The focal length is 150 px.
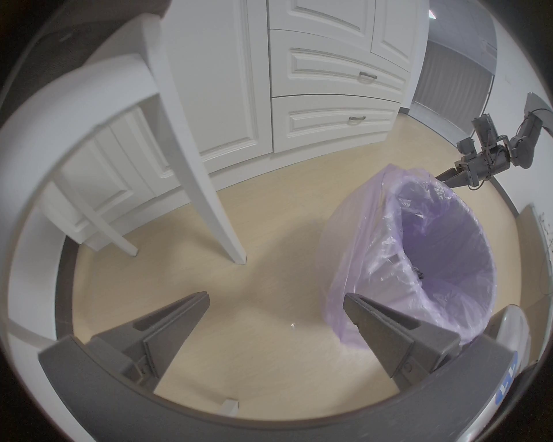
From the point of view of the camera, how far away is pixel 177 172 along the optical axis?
0.13 m

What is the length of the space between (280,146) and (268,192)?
16.4cm

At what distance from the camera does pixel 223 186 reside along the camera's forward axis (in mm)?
496

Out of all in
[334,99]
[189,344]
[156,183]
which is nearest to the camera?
[189,344]

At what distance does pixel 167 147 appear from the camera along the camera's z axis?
0.10 metres

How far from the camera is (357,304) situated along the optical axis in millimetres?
73

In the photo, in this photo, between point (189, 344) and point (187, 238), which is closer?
point (189, 344)

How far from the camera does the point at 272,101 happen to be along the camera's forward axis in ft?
1.12

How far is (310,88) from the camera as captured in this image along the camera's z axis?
0.35 meters

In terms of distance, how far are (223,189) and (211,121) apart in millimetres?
237

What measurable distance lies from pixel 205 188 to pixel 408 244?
34.7cm

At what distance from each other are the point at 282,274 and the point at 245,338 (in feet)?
0.54

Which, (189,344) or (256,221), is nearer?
(189,344)

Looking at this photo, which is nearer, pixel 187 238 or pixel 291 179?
pixel 187 238

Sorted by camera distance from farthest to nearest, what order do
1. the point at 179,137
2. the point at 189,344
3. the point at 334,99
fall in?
the point at 334,99 → the point at 189,344 → the point at 179,137

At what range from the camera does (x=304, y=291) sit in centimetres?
31.2

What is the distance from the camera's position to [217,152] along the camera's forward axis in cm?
38.9

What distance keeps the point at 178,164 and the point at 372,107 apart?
78.5cm

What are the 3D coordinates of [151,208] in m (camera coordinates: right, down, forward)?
(-0.411, -0.042, 0.402)

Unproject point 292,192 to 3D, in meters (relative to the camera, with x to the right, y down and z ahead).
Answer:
(0.052, -0.096, 0.488)

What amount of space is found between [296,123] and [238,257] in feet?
1.44

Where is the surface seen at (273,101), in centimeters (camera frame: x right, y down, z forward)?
(-0.7, -33.0, 34.3)

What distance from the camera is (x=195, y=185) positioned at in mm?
146
